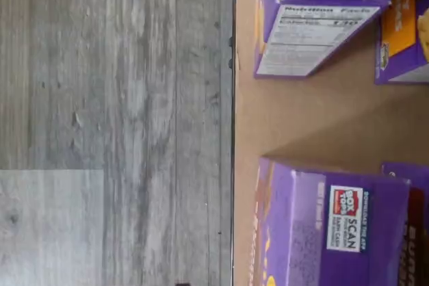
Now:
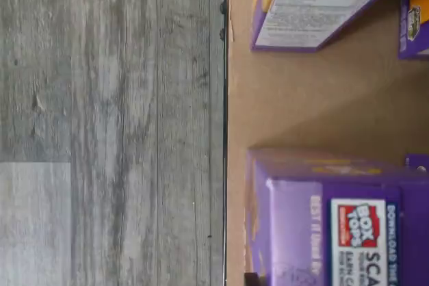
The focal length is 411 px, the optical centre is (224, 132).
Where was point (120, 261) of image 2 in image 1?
[144, 253]
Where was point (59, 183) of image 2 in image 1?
[93, 186]
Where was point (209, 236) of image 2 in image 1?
[219, 232]
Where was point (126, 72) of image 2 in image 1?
[151, 93]
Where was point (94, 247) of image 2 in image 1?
[122, 241]
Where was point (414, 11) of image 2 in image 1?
[384, 47]
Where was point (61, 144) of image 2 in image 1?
[96, 153]
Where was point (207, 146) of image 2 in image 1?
[218, 156]
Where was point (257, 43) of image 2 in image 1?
[258, 72]
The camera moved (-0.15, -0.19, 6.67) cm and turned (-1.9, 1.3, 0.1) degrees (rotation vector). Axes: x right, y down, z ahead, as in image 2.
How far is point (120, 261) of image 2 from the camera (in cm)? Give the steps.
Same point in image 1: (144, 253)
Lens distortion: small
Without the rotation = (144, 253) rotated by (1.9, -1.3, -0.1) degrees = (135, 239)
Disparity in y = 239 - 261 = -22 px
Pixels from centre = 239 - 132 = 107 px
Depth = (focal length * move down - pixels from centre * move ahead) / disparity = (411 * (-0.19) - 107 * 6.67) / (-22) = (-78.09 - 713.69) / (-22) = -791.78 / (-22) = 36.0 cm
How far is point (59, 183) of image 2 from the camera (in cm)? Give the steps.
Same point in image 1: (93, 186)
Lens distortion: small
Without the rotation = (93, 186) rotated by (1.9, -1.3, -0.1) degrees = (83, 173)
Disparity in x = 83 - 59 = 24 px
Pixels from centre = 83 - 224 = -141 px
Depth = (focal length * move right - pixels from centre * move ahead) / disparity = (411 * (-0.15) - (-141) * 6.67) / 24 = (-61.65 - (-940.47)) / 24 = 878.82 / 24 = 36.6 cm
